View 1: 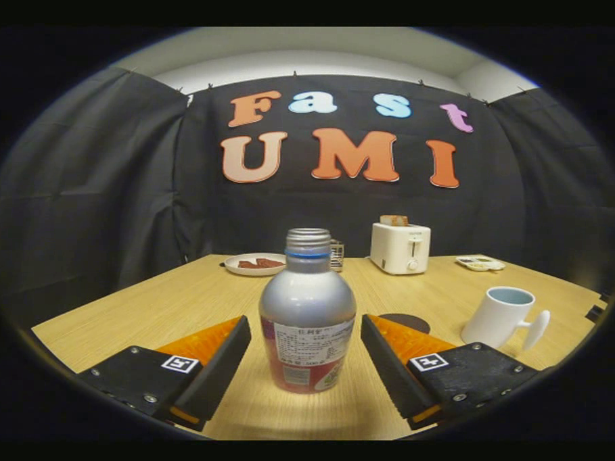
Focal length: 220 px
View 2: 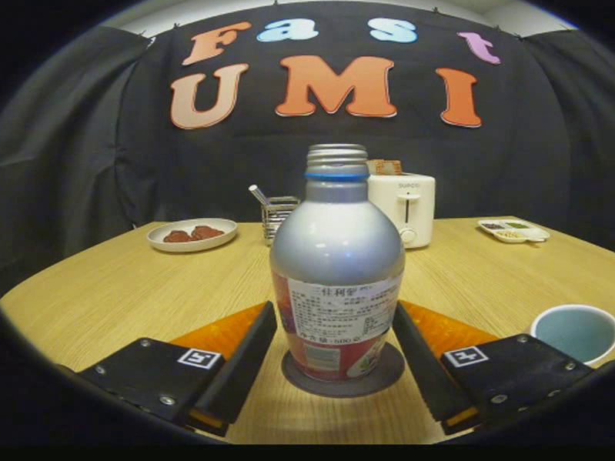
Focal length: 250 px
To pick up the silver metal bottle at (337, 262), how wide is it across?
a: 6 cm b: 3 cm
a
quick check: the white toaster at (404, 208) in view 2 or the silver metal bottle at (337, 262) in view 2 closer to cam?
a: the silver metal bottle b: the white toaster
a
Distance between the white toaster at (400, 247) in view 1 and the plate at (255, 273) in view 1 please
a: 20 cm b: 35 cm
b
